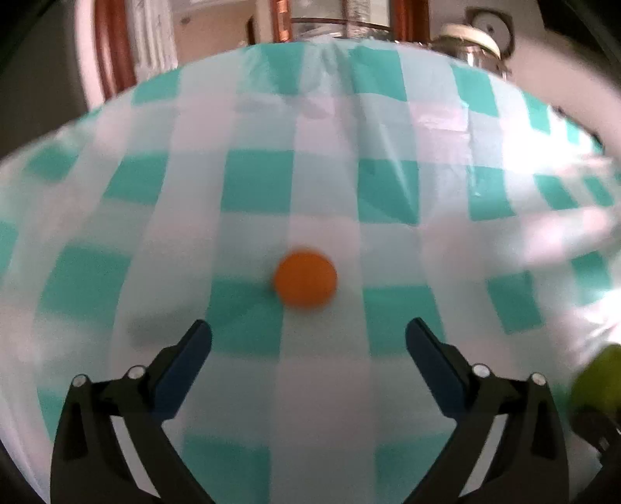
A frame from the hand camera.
**Question:** Work out how far pixel column 433, row 187 is from the camera's viewpoint. Measure in mm. A rough figure will do.
**Answer:** 188

**Question:** What's farther from the viewpoint: pixel column 332, row 111 or pixel column 259, row 432?
**Answer:** pixel column 332, row 111

**Question:** Next, the distance between pixel column 222, row 336 and pixel column 332, row 111. Measure in mm. A rough figure will do.
**Answer:** 194

**Question:** what depth is pixel column 324, row 148 at
Measure in mm. A rough figure will do.
**Answer:** 187

**Question:** More than 200 mm between the camera and pixel column 322, row 401? Return a boolean.
**Answer:** false

**Question:** Find the distance between pixel column 176, row 190 and the camera. Measure in mm. A rough figure will do.
**Answer:** 176

